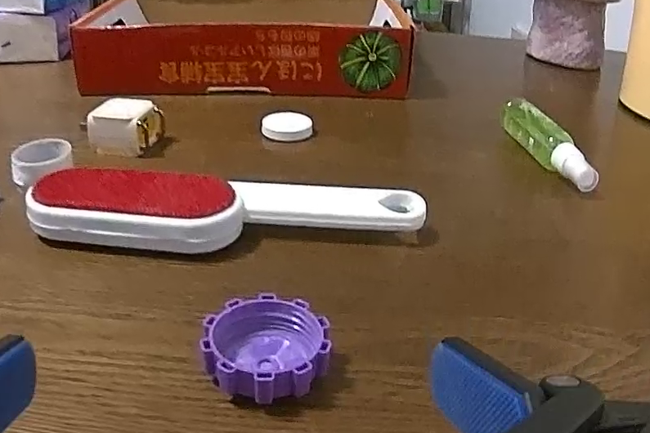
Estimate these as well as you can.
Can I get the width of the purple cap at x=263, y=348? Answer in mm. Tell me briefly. roughly 52 mm
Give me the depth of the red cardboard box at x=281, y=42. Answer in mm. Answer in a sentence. That's 541 mm.
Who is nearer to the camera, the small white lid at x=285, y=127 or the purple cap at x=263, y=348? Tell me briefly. The purple cap.
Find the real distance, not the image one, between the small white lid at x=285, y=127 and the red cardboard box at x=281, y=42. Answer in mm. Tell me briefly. Estimated: 109 mm.
